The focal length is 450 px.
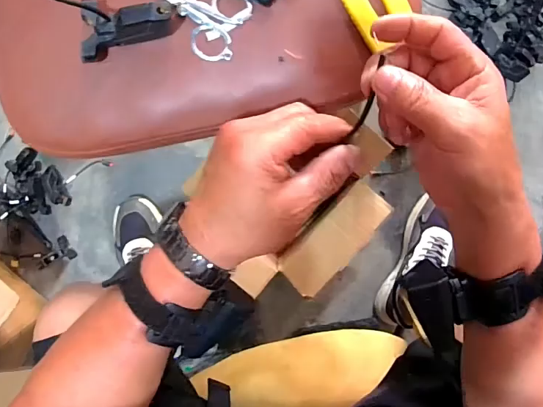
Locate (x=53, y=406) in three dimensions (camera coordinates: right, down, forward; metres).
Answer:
(-0.155, 0.157, 0.281)

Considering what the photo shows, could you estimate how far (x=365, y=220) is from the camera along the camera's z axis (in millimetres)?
673

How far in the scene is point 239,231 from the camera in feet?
0.909

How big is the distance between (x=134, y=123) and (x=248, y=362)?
16.23 inches

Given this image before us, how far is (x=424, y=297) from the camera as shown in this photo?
295mm

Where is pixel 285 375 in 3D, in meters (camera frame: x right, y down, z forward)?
(0.023, 0.237, 0.589)

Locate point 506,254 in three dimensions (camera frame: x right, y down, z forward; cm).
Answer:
(15.8, 3.9, 27.3)

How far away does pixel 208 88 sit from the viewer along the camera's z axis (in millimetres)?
330

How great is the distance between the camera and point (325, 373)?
1.886ft

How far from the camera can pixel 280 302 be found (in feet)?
2.860

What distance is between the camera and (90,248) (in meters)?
0.831

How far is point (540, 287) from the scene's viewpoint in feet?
0.878

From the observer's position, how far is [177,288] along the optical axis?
0.292m

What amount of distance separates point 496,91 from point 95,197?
0.747m

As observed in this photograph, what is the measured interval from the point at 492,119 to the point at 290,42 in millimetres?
162

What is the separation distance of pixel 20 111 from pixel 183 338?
0.785 ft
